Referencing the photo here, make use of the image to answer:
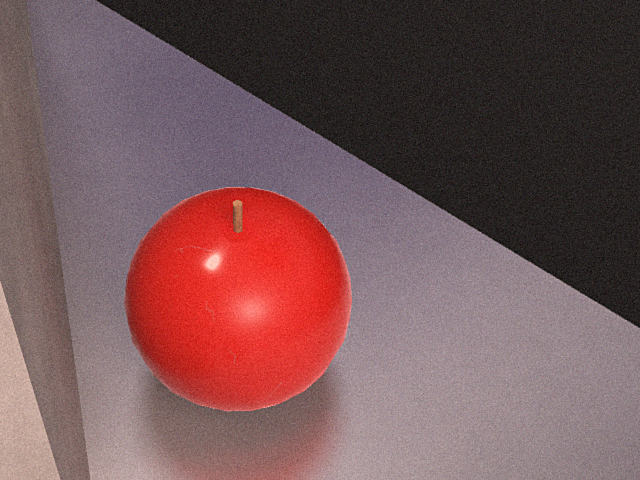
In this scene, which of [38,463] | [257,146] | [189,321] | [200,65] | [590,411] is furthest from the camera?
[200,65]

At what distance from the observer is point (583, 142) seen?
717 millimetres

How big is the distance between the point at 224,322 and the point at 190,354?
0.044ft

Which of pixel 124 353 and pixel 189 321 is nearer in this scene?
pixel 189 321

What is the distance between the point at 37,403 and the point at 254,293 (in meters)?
0.104

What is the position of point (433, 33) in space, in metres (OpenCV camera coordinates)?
(0.084, -0.154, 0.751)

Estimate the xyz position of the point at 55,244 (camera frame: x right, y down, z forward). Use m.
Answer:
(-0.083, 0.001, 0.318)

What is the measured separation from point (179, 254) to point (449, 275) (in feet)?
0.362

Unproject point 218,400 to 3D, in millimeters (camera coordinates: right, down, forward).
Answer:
(-28, 44, 276)

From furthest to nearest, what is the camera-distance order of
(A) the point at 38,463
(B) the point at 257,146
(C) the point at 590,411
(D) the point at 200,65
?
(D) the point at 200,65 > (B) the point at 257,146 > (C) the point at 590,411 > (A) the point at 38,463

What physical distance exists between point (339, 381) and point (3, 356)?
0.171 m

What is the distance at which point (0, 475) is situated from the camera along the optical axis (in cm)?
17.7

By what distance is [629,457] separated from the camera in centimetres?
30.0

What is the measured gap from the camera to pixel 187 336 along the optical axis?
265 millimetres

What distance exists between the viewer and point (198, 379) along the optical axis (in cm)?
27.0

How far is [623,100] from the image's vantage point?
674 mm

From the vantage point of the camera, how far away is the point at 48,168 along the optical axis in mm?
363

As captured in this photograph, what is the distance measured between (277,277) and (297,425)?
58 millimetres

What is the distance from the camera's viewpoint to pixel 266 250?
0.268m

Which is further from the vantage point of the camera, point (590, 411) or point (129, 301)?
point (590, 411)

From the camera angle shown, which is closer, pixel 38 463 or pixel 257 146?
pixel 38 463

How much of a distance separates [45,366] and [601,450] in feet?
0.584

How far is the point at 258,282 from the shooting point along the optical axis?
0.264 metres
